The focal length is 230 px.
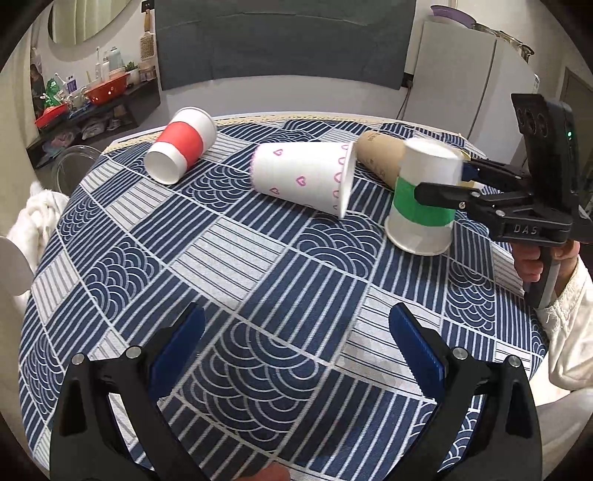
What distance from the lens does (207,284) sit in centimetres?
16.3

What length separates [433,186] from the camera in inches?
5.51

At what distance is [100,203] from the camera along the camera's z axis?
0.214 meters

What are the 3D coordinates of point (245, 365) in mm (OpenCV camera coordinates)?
(-32, 79, 128)

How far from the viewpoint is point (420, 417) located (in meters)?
0.104

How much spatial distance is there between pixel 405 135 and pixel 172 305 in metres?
0.492

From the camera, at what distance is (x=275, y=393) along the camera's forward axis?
0.117m

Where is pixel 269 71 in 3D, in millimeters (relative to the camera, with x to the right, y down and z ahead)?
(-111, -723, 770)

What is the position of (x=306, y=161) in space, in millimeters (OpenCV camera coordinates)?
(10, -67, 182)

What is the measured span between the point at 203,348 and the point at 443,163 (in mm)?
214

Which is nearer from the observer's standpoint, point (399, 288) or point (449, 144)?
point (399, 288)

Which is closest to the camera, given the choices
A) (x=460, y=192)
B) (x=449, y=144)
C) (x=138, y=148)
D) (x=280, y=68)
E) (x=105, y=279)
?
(x=460, y=192)

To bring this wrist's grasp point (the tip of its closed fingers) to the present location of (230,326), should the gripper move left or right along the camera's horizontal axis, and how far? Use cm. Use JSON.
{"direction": "left", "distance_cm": 4.4}

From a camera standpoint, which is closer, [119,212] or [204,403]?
[204,403]

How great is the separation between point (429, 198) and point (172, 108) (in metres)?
1.073

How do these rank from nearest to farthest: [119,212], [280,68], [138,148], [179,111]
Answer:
[119,212], [179,111], [138,148], [280,68]

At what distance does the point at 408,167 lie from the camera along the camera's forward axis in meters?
0.159

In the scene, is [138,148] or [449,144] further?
[449,144]

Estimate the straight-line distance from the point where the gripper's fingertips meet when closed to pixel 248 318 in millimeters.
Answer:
42

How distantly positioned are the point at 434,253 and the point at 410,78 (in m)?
1.203

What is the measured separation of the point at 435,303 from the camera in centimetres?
16.5

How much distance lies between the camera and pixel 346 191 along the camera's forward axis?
0.237m

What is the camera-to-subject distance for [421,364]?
0.072 meters

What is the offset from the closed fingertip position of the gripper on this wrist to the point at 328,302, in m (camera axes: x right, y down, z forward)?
(0.025, 0.010, 0.033)

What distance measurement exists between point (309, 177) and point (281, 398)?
0.165 metres

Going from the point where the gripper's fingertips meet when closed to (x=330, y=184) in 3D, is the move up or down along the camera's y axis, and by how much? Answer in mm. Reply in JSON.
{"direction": "up", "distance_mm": 80}

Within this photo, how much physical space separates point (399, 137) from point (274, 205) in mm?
336
